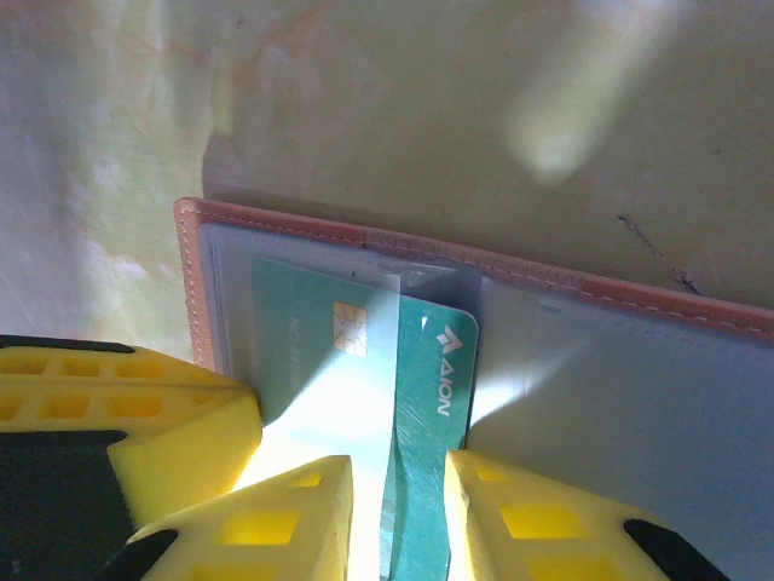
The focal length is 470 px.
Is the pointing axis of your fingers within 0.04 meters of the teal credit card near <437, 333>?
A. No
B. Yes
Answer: B. Yes
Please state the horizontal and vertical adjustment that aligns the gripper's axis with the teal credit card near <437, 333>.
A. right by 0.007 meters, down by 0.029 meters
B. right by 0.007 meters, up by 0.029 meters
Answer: B. right by 0.007 meters, up by 0.029 meters
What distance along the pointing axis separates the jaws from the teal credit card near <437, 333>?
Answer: 0.007 meters
